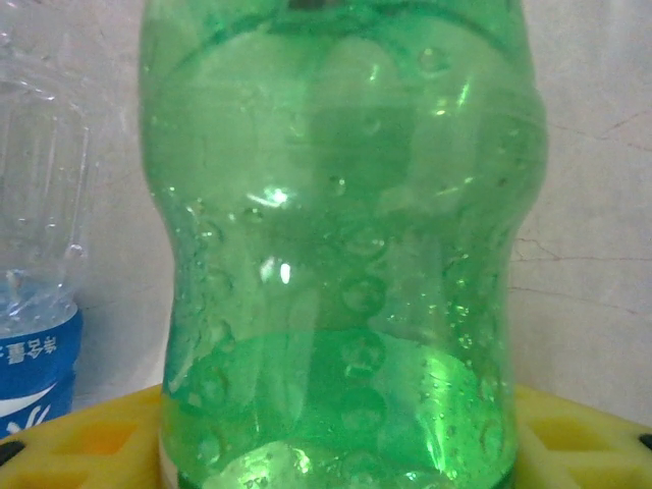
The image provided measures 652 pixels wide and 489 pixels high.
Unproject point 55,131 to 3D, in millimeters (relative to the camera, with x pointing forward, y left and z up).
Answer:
(129, 86, 37)

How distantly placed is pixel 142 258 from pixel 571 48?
12.5cm

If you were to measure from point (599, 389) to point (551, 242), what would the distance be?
0.115ft

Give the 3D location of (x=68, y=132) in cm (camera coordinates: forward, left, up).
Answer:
(12.7, 8.1, 3.6)

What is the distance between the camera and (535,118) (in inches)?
3.63

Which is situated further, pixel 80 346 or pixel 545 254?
pixel 80 346

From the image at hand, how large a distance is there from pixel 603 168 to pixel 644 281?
27 mm

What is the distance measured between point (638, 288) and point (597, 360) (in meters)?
0.018

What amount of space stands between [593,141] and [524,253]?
29 mm

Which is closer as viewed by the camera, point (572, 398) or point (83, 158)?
point (572, 398)

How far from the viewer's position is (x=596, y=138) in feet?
0.294

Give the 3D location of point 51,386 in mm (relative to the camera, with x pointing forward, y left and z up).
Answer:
(104, 70, -37)

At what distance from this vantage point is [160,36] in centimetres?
11.5

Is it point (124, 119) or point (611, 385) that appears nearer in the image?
point (611, 385)

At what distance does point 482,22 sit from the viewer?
94 mm

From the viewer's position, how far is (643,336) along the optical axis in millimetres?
88

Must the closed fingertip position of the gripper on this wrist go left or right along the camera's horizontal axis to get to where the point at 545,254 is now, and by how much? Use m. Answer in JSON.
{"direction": "right", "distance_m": 0.051}

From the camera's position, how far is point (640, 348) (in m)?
0.088

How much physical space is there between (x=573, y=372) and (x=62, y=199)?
0.503 ft

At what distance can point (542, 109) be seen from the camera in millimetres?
92

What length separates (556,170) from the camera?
0.301ft

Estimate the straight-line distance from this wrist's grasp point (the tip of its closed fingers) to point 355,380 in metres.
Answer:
0.041

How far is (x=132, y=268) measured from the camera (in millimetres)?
122

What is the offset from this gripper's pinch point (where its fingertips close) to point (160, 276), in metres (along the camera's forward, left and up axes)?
(0.027, 0.050, 0.026)

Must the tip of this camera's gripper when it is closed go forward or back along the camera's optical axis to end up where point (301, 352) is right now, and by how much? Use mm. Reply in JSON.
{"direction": "back", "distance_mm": 35}
